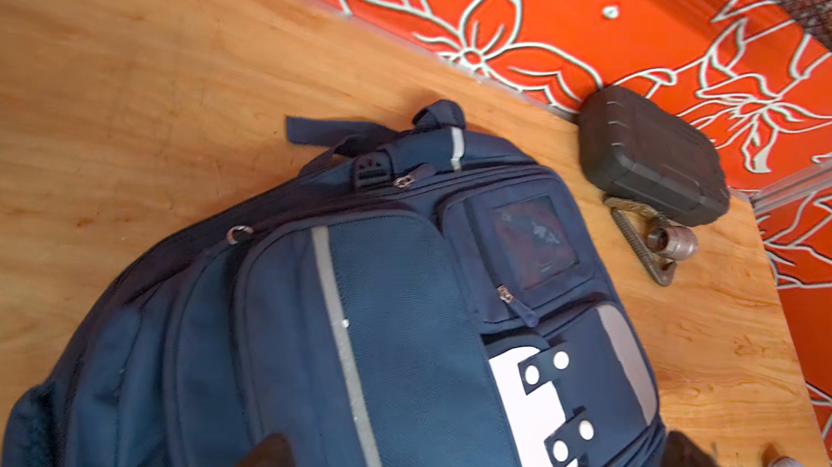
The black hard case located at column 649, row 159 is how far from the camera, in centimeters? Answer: 50.8
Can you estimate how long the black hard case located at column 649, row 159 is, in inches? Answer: 9.9
